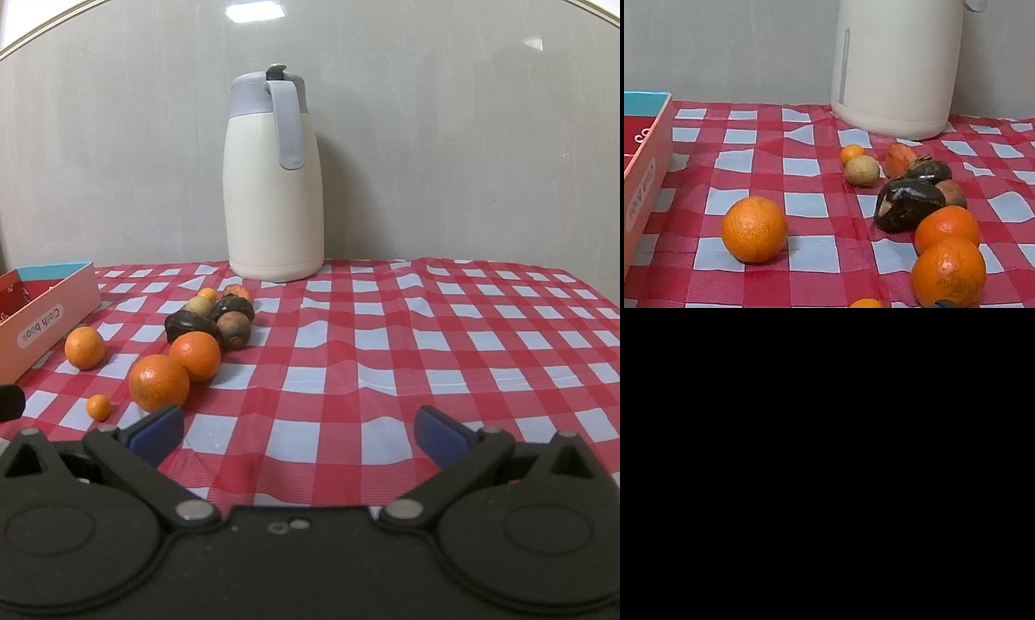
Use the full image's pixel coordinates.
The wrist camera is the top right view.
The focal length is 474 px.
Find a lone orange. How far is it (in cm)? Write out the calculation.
Pixel: (754, 229)
Edges: (754, 196), (754, 264)
Apparent span = 264 − 196 = 68 px
Actual span ≈ 3.9 cm
Distance from the camera = focal length × actual span ÷ apparent span = 474 × 3.9 ÷ 68 = 27.2 cm
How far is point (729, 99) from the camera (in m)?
0.593
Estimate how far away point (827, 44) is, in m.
0.561
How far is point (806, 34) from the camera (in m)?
0.555
